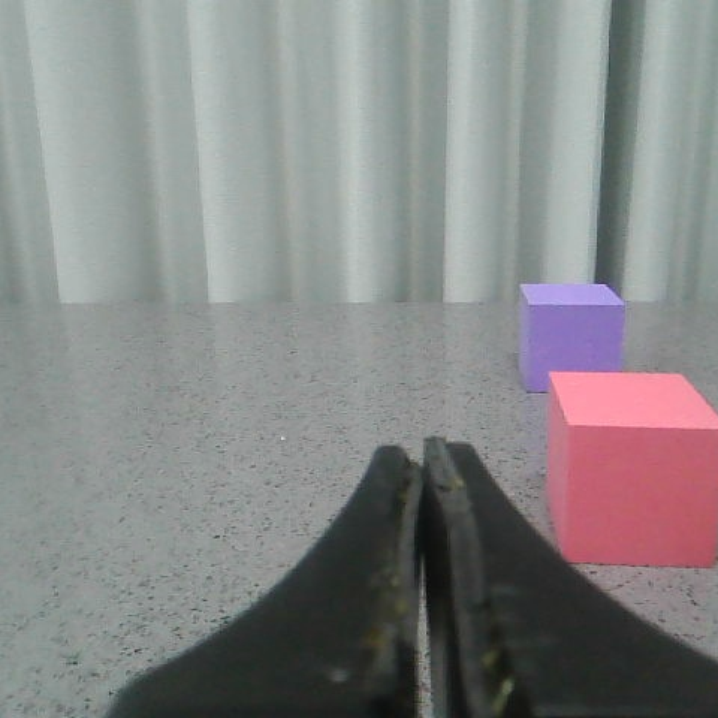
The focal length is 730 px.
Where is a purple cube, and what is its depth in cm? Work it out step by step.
Position in the image: (570, 322)
Opposite edges: (519, 338), (621, 338)
Size in pixels = 621 − 519 = 102 px
Actual size ≈ 6.4 cm
Distance from the camera = focal length × actual size ÷ size in pixels = 730 × 6.4 ÷ 102 = 45.8 cm
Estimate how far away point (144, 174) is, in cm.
71.4
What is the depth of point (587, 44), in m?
0.654
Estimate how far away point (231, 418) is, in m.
0.442
